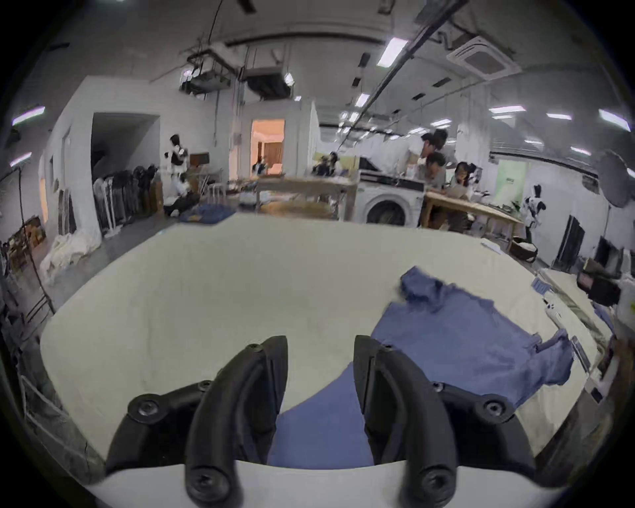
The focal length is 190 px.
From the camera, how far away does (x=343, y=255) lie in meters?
0.619

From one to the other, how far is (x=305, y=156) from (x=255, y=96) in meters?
2.823

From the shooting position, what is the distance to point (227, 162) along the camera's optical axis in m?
4.922

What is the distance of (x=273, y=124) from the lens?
5.145 meters

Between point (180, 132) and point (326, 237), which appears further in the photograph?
point (180, 132)

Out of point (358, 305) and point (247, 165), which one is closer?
point (358, 305)

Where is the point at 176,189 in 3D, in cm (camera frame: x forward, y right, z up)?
(274.2, -264.8, 122.8)

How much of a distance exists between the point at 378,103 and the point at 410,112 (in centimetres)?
157.6

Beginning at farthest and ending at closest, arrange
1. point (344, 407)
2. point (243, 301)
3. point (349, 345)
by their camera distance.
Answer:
1. point (243, 301)
2. point (349, 345)
3. point (344, 407)

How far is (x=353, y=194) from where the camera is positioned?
146.9 cm

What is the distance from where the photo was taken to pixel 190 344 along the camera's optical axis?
0.850 feet

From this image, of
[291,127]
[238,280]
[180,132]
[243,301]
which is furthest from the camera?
[291,127]

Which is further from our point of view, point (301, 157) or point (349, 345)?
point (301, 157)

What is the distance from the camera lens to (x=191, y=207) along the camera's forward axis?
9.543 ft

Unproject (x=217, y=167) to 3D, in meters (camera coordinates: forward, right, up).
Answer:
(4.935, -3.118, 2.699)

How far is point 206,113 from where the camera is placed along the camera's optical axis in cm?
399.6

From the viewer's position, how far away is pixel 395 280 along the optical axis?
1.639 feet

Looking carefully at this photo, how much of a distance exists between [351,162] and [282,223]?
680.3 centimetres

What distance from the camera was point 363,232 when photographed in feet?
2.848

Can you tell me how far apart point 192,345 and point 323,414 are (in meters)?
0.244

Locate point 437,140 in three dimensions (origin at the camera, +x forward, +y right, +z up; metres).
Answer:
(1.588, 1.343, 1.281)

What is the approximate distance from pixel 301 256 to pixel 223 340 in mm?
362

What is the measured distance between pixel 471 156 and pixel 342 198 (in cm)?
619.4
